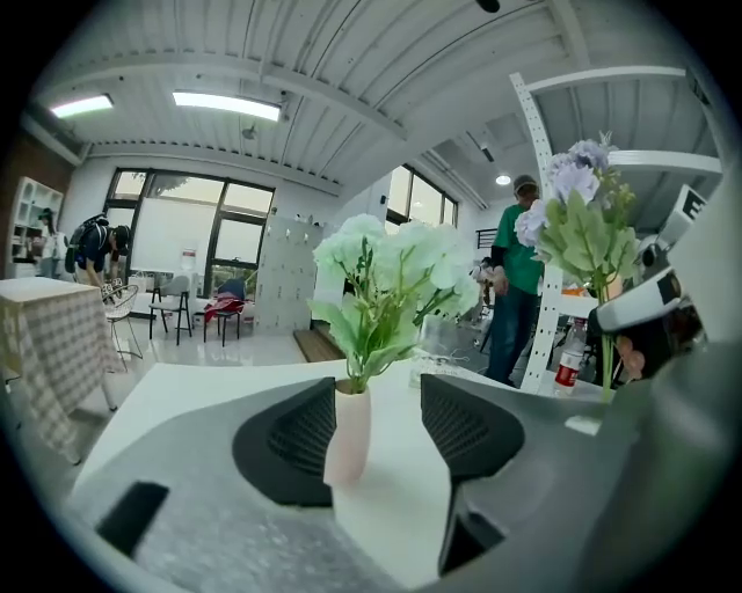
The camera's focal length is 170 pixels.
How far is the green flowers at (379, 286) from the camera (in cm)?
13.1
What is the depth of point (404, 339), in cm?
14.8
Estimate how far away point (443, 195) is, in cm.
514.7
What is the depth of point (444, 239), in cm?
12.3
